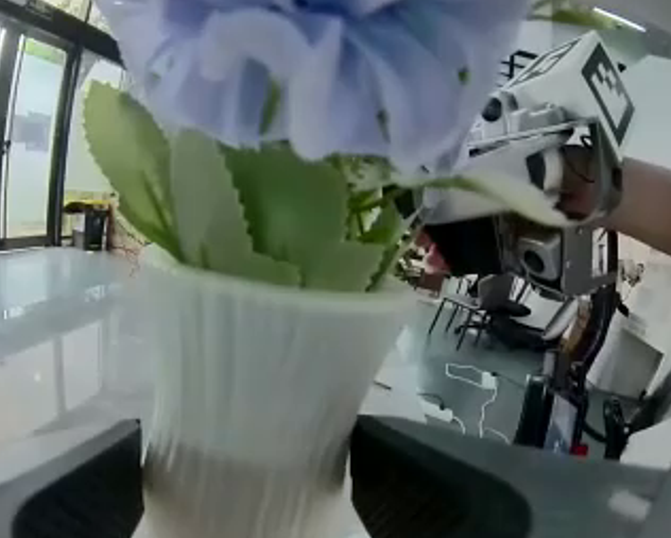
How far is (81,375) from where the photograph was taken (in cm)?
31.1

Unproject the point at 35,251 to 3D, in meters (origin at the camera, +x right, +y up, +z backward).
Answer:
(-3.109, 0.174, -2.411)

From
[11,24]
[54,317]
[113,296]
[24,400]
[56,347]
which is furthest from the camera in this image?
[11,24]

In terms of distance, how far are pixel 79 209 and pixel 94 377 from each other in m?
3.731

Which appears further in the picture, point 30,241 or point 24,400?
point 30,241

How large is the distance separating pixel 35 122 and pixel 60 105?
0.376 meters

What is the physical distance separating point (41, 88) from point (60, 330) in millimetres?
3619

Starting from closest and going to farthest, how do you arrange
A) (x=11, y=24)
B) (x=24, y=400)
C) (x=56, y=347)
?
(x=24, y=400)
(x=56, y=347)
(x=11, y=24)

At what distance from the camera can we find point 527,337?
3272mm

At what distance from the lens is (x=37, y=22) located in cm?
173.7

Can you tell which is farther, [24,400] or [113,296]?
[113,296]

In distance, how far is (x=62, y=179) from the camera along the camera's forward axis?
266.1 centimetres

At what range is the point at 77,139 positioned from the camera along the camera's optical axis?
8.964 ft

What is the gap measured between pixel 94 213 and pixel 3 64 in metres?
1.904

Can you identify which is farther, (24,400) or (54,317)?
(54,317)

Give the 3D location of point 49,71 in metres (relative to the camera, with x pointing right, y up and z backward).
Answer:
(-2.814, 2.135, -2.126)

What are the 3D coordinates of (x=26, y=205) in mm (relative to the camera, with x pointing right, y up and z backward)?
(-3153, 686, -2298)

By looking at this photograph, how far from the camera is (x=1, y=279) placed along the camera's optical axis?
1.658 m

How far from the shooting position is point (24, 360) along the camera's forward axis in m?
0.282

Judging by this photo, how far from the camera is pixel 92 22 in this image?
94.29 inches

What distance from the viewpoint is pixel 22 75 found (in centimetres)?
184.4

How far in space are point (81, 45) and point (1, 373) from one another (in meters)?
4.095

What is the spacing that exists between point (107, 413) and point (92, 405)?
2.3cm
